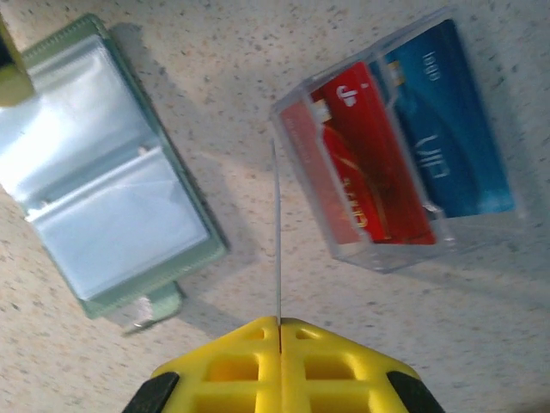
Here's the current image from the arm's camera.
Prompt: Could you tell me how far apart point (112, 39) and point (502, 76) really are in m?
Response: Roughly 0.230 m.

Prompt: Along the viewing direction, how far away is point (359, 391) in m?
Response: 0.057 m or so.

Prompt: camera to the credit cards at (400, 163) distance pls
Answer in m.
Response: Roughly 0.154 m from the viewpoint.

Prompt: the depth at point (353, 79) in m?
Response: That's 0.153 m.

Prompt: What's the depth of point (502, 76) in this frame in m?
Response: Its depth is about 0.196 m.

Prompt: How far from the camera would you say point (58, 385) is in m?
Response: I'd say 0.235 m.

